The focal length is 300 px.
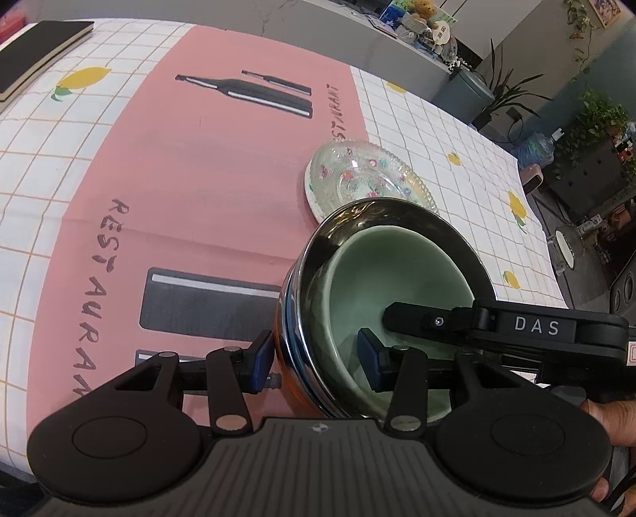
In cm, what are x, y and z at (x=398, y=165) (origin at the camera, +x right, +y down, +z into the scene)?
(9.4, -12.0, 33.2)

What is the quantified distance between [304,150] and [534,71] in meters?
2.16

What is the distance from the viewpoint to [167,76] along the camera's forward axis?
0.26m

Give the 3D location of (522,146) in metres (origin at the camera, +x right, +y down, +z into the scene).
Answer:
(1.703, -1.008, 1.917)

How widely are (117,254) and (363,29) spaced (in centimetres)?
148.9

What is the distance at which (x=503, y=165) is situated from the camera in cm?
60.3

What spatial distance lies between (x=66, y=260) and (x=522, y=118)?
271.1 cm

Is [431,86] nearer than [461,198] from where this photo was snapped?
No

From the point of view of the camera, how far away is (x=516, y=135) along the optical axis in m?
1.92

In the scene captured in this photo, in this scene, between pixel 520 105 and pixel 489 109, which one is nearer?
pixel 520 105

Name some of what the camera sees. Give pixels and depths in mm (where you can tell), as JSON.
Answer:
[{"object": "black notebook", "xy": [36, 52]}, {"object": "floral glass plate", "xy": [365, 179]}, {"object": "steel bowl", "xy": [314, 255]}, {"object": "pale green bowl", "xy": [397, 275], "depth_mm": 166}]

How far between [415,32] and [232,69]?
1.44 m

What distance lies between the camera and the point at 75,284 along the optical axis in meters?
0.15

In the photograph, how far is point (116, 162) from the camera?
0.20 m

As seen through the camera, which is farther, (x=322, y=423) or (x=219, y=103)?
(x=219, y=103)

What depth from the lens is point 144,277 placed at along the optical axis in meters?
0.18

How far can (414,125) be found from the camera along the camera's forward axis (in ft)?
1.48

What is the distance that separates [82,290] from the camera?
0.501 feet
